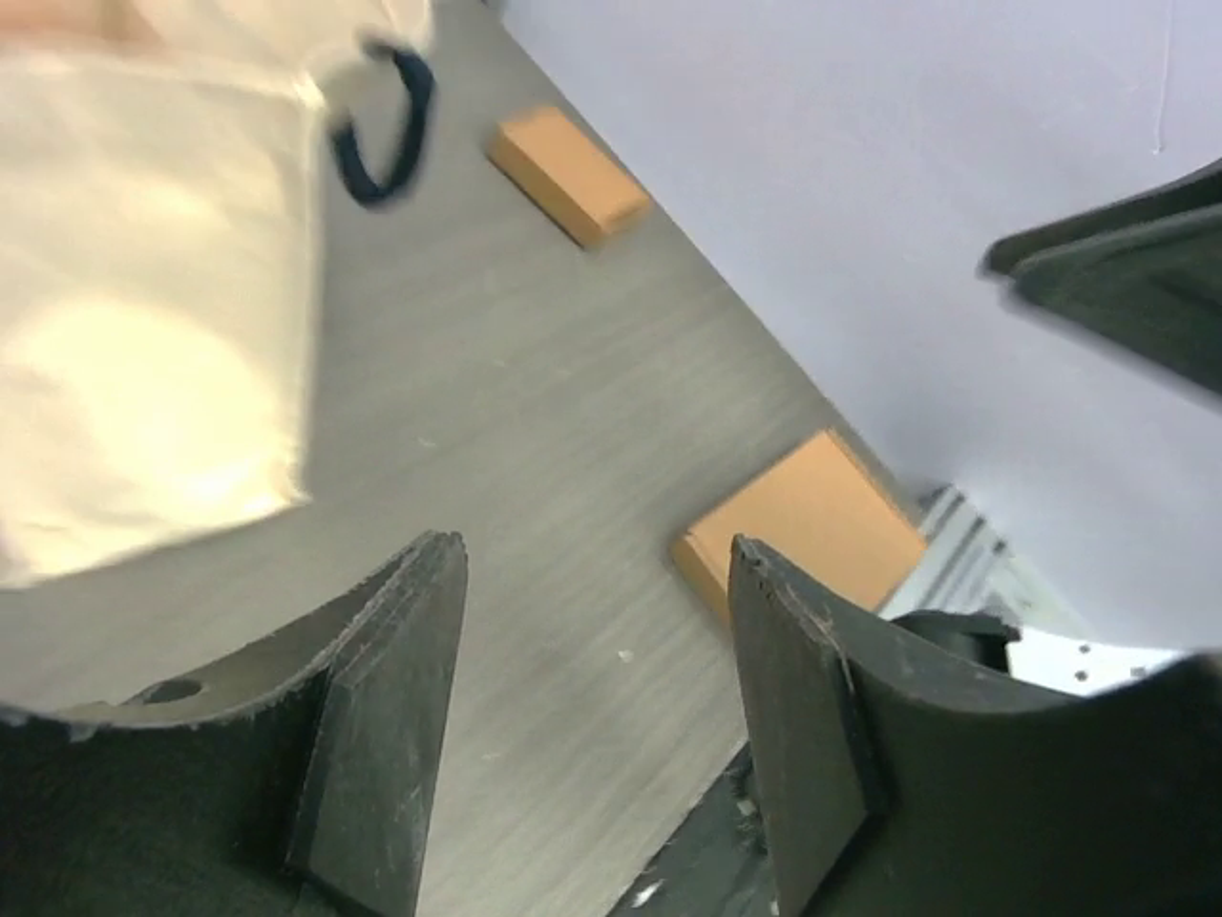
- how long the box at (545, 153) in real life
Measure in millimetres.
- Approximately 133 mm.
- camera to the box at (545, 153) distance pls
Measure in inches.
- 25.3 in or so.
